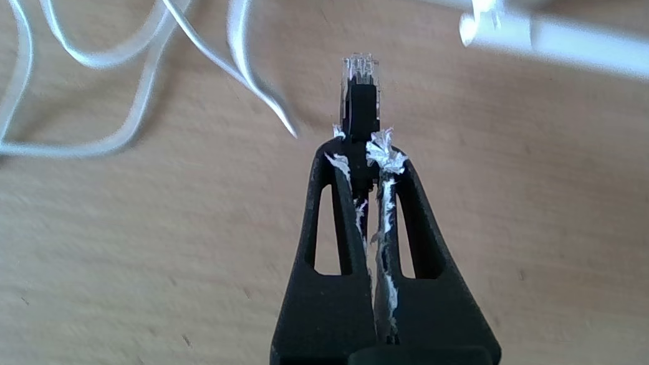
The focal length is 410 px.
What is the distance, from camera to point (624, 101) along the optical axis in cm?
18.8

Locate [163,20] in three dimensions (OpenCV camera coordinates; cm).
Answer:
(-6.8, -6.9, 16.9)

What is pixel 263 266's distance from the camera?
17.0 centimetres

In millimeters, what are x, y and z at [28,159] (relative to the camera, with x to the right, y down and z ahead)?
(-121, -9, 164)

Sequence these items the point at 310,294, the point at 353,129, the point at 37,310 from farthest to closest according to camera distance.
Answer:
the point at 37,310, the point at 353,129, the point at 310,294

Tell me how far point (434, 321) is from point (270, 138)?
0.115 m

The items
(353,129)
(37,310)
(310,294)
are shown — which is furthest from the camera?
(37,310)

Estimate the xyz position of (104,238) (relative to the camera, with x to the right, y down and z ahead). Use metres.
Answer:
(-0.090, 0.023, 0.166)

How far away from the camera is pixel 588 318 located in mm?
180

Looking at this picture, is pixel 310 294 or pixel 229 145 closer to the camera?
pixel 310 294

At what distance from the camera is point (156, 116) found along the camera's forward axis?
16.9cm

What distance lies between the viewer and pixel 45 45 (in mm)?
165

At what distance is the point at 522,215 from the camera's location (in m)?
0.182

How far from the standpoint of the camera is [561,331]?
179 mm

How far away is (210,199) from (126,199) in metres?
0.034

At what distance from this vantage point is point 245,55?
0.169 meters

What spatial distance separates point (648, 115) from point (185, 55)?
21.5 centimetres

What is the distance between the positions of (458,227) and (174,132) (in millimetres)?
129

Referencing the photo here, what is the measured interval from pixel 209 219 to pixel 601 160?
0.180 meters

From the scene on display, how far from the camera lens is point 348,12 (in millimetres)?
178

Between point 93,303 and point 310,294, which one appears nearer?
point 310,294

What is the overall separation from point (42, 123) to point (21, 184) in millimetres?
26

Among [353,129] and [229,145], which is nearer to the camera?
[353,129]
